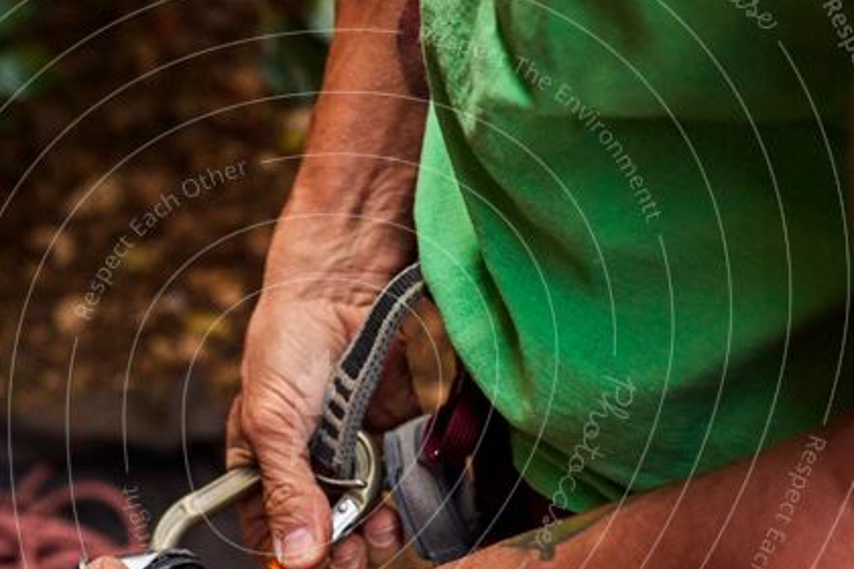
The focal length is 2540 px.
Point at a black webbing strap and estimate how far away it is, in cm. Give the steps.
Pixel: (362, 376)
Endpoints: (320, 474), (415, 263)
Size in the image = sqrt((415 - 320)^2 + (474 - 263)^2) = 231 px
Real size ≈ 10.8 cm
Distance from the camera = focal length * real size / size in the image = 2540 * 10.8 / 231 = 118.8 cm
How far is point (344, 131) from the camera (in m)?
1.219
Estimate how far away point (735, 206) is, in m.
0.933
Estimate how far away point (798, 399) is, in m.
0.957
